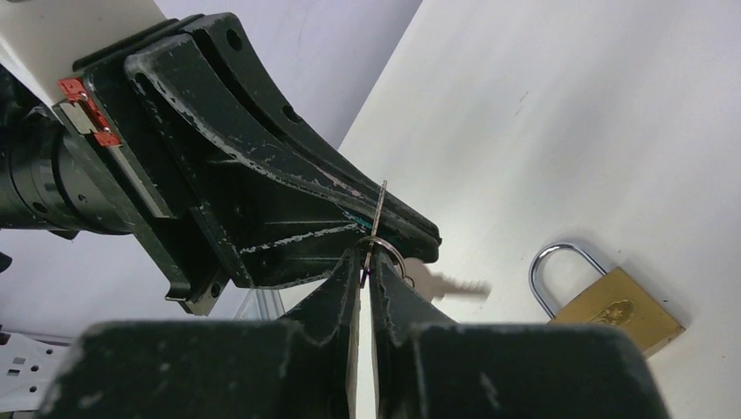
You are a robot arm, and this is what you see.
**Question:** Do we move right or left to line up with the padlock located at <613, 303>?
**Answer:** Right, that's it.

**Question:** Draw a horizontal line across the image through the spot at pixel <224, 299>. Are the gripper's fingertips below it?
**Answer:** No.

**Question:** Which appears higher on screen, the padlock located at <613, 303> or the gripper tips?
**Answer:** The gripper tips are higher in the photo.

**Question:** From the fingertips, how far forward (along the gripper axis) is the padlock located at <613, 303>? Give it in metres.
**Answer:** 0.028 metres ahead.

